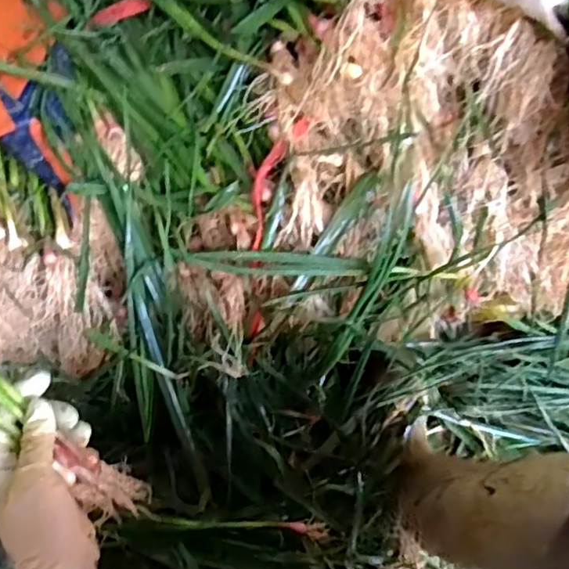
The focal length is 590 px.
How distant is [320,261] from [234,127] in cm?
15.6

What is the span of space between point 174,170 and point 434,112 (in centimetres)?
24.7

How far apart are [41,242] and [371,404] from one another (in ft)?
1.308

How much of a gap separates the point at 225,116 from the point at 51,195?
187 mm

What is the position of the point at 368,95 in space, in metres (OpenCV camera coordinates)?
(0.067, -0.161, 0.546)

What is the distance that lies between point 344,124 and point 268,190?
89 mm

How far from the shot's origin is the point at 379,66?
53.6 centimetres

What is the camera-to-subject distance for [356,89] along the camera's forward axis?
0.541 m

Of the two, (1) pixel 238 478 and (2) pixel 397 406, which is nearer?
(1) pixel 238 478

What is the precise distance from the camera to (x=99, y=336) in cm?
59.2

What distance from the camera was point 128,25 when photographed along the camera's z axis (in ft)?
2.113

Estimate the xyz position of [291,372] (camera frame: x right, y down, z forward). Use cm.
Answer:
(0.5, 9.9, 66.6)

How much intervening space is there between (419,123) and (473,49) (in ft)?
0.227

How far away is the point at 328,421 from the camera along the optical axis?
2.167ft

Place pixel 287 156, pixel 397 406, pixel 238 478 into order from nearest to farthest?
pixel 287 156 < pixel 238 478 < pixel 397 406

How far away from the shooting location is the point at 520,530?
52.5cm

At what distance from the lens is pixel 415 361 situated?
2.409 feet

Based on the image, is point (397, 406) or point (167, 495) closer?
point (167, 495)

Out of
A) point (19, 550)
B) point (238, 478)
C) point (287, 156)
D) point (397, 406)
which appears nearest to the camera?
point (19, 550)

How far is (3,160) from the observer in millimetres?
548

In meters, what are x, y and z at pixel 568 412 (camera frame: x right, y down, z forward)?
(0.346, 0.163, 0.792)

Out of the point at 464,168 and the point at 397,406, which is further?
the point at 397,406

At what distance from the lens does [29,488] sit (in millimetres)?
338
